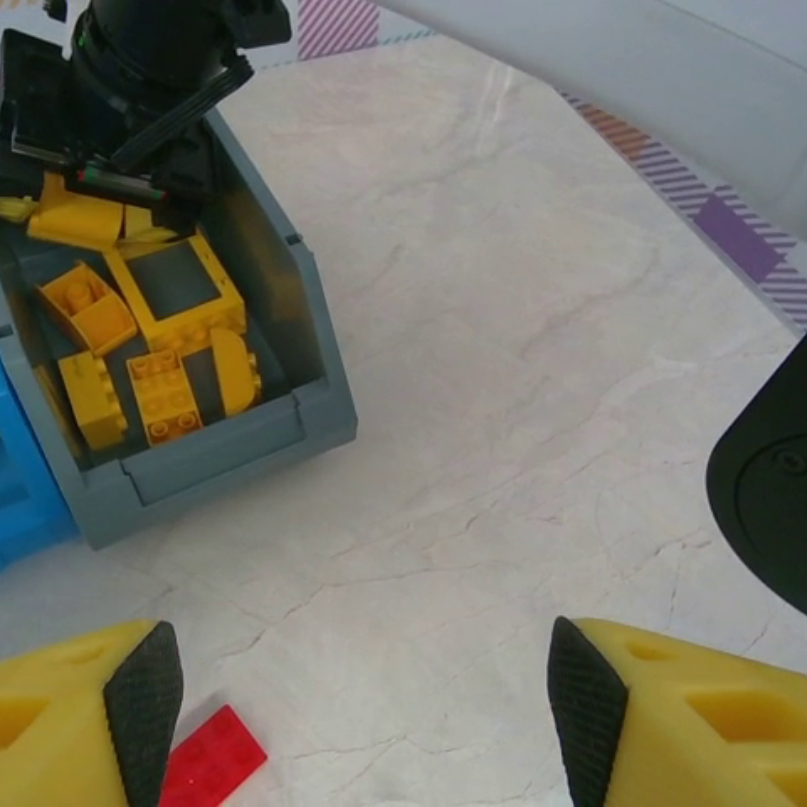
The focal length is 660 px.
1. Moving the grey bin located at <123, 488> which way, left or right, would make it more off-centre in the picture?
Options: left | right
left
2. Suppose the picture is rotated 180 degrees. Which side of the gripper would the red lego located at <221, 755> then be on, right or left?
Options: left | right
right
